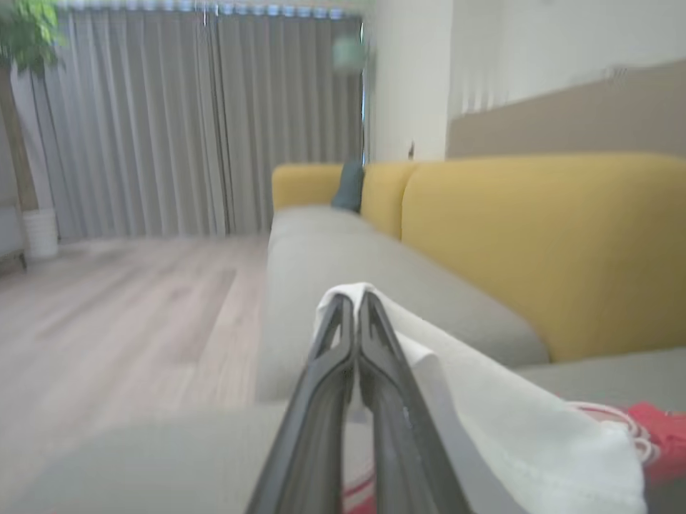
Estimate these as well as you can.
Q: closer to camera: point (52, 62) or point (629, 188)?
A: Point (629, 188)
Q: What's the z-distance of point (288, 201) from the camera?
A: 2.88 metres
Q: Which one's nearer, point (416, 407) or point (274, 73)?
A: Point (416, 407)
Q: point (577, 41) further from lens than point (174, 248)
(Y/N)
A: N
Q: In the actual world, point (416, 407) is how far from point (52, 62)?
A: 3.58 metres
